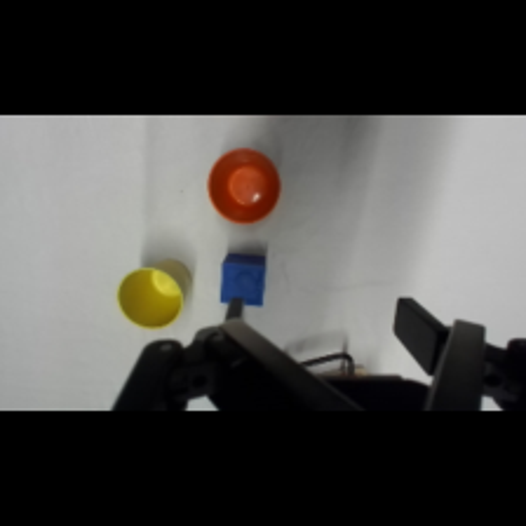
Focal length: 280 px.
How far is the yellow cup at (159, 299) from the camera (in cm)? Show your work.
Real size ≈ 8.5 cm
Endpoints: (143, 267), (171, 322)
Size in the image = √((171 − 143)² + (322 − 267)²) = 62 px
Distance from the camera = focal length × real size / size in the image = 280 × 8.5 / 62 = 38.4 cm
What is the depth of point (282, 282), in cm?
42.9
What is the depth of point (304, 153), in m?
0.383
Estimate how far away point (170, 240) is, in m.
0.411
